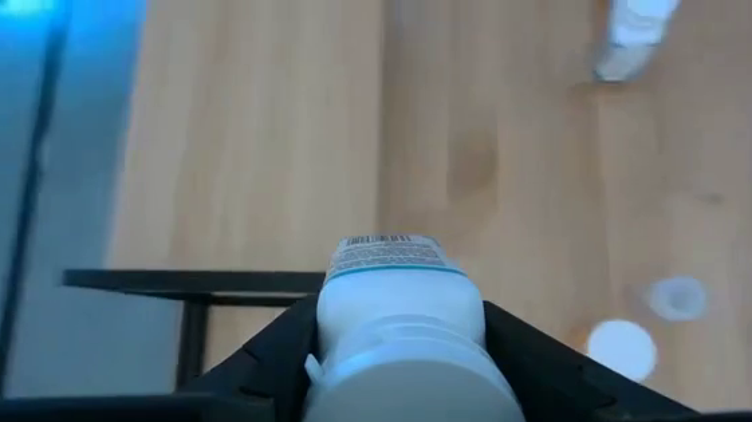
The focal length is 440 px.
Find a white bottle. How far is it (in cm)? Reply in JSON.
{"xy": [626, 39], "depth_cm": 35.7}
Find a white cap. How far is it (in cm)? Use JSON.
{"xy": [621, 347], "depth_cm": 30.5}
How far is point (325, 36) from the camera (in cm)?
30.2
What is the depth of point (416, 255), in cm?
10.2
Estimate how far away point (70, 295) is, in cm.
126.7
